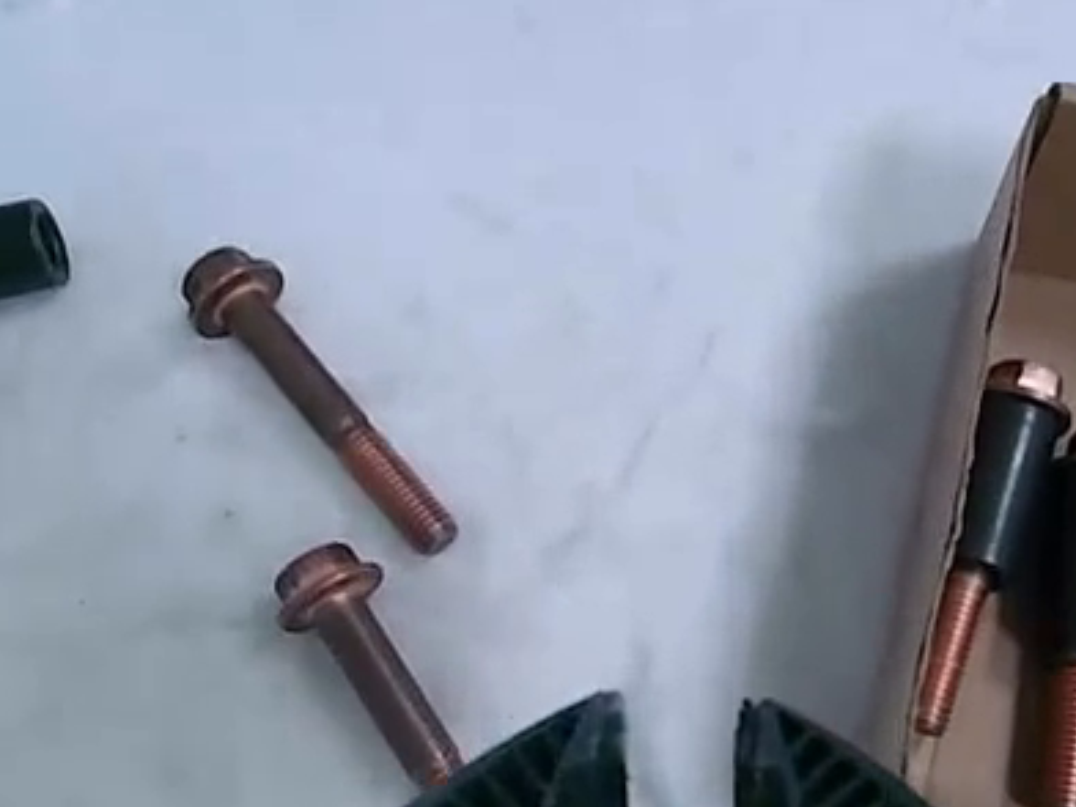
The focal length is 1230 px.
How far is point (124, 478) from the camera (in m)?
0.25
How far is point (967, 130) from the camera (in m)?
0.29
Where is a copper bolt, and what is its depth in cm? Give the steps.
Pixel: (229, 284)
Endpoints: (198, 260), (446, 508)
Size in pixels = sqrt((446 - 198)^2 + (508 - 260)^2) = 351 px
True size: about 6.9 cm
Distance from the camera = focal length * true size / size in pixels = 1230 * 6.9 / 351 = 24.2 cm
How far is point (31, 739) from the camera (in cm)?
23.0
